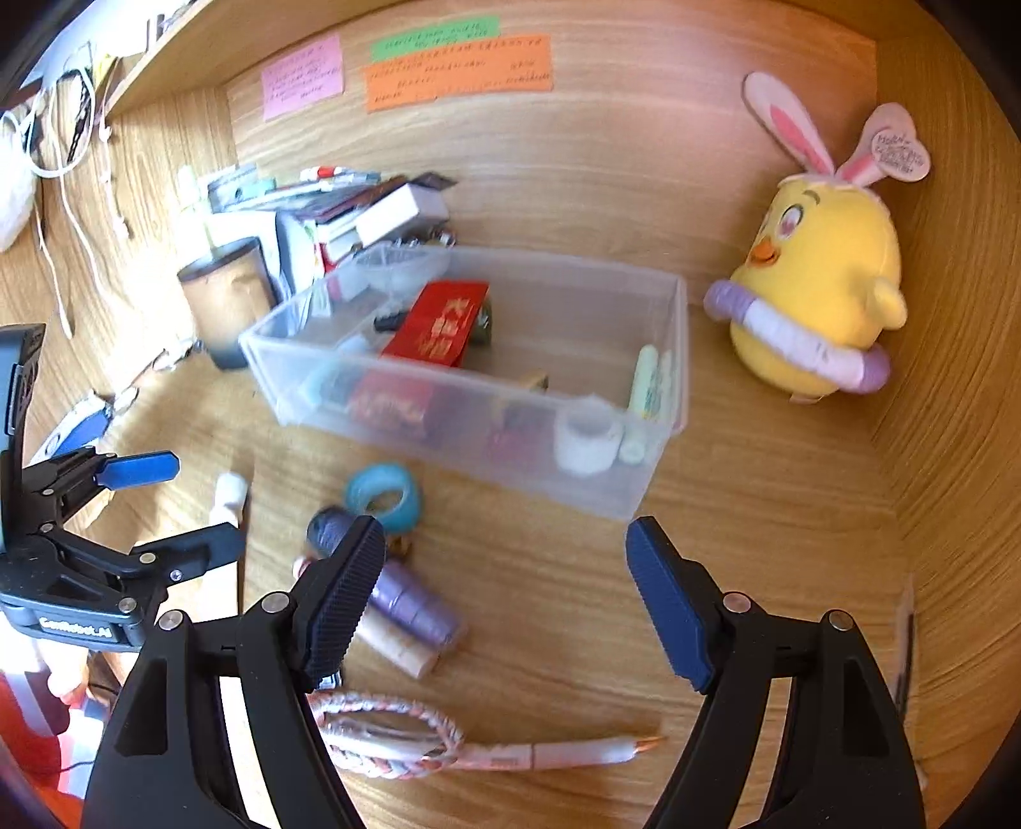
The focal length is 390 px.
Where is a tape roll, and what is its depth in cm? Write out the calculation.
Position in the image: (586, 427)
Edge pixels: (554, 436), (623, 436)
Size in pixels = 623 − 554 = 69 px
Real size ≈ 2.9 cm
Depth = focal length × real size ÷ size in pixels = 390 × 2.9 ÷ 69 = 16.4 cm
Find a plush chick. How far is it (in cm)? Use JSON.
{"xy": [824, 260], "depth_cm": 16.8}
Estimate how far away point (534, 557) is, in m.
0.182
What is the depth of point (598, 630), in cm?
15.2
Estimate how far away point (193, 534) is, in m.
0.116
